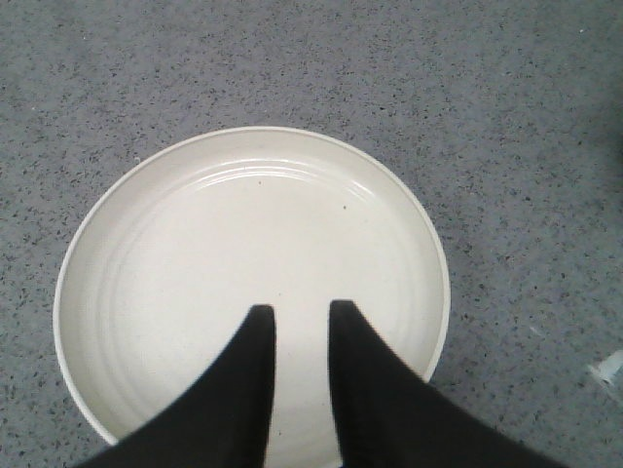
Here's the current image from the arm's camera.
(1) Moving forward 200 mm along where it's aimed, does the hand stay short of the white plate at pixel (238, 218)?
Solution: Nope
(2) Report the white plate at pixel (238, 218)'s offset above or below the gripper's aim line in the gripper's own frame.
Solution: You'd move 3.9 cm down.
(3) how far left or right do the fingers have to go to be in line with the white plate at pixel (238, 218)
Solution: It's 3.4 cm left.
